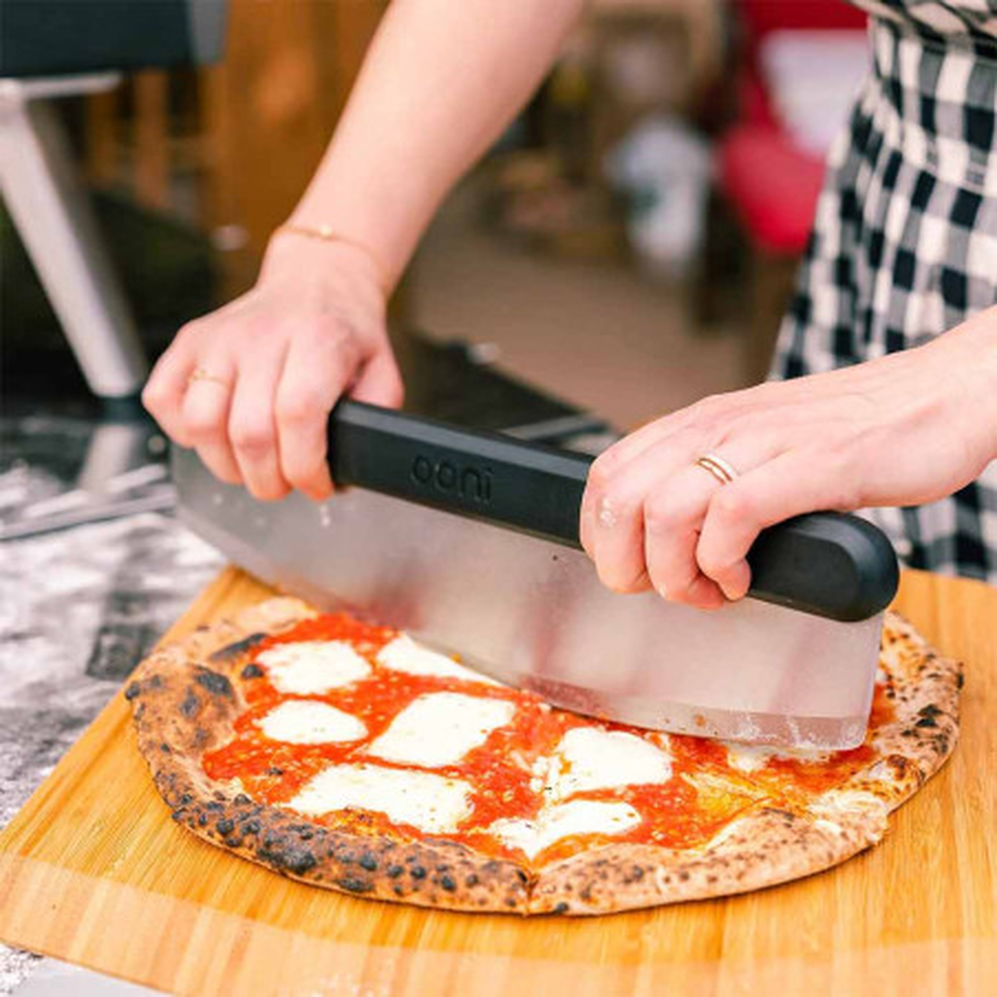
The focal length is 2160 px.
the handle grip located at <554, 504> distance to camera:
80.8 cm.
the pizza crust located at <484, 883> range from camera:
75.3 cm.
depth at pixel <918, 190>:
95.7 cm.
